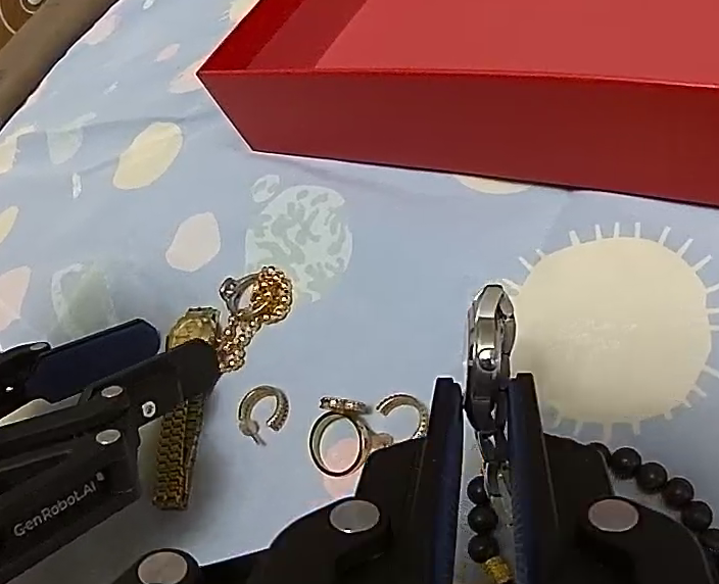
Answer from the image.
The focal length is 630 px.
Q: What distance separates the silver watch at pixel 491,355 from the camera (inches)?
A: 5.0
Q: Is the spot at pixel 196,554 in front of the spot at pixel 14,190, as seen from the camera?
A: Yes.
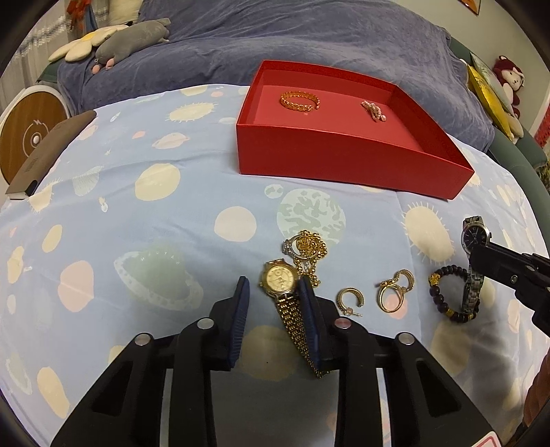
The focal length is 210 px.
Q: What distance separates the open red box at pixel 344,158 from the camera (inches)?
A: 6.2
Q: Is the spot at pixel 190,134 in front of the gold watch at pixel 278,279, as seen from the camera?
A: No.
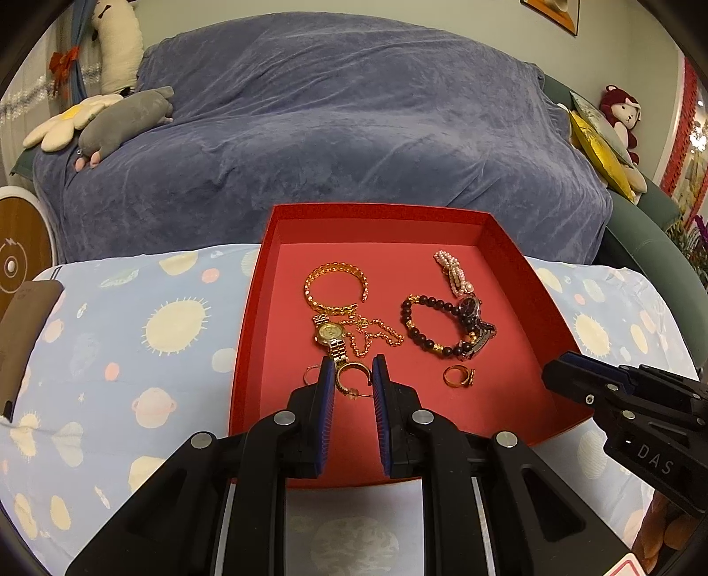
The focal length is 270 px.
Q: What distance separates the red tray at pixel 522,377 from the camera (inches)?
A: 7.8
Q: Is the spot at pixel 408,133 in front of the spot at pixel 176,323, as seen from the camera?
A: No.
